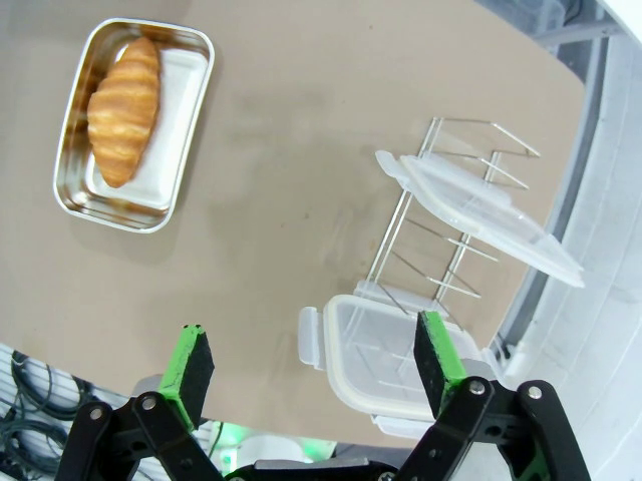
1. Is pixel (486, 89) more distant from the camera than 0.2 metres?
Yep.
